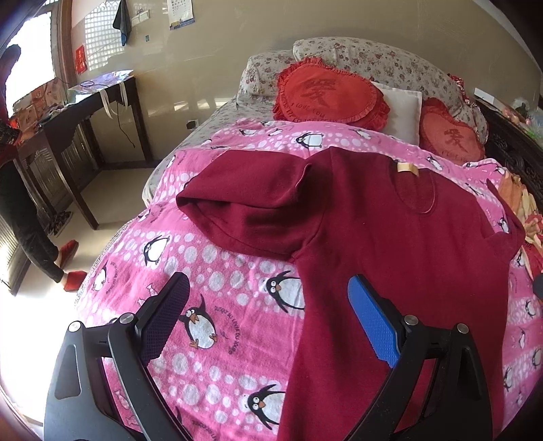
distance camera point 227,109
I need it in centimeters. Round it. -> 83 centimetres
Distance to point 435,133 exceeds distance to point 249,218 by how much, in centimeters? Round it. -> 37 centimetres
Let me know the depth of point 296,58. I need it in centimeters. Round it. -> 71 centimetres
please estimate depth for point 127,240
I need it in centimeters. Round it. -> 28 centimetres
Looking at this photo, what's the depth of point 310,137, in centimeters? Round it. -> 37 centimetres
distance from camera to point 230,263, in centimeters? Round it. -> 25 centimetres
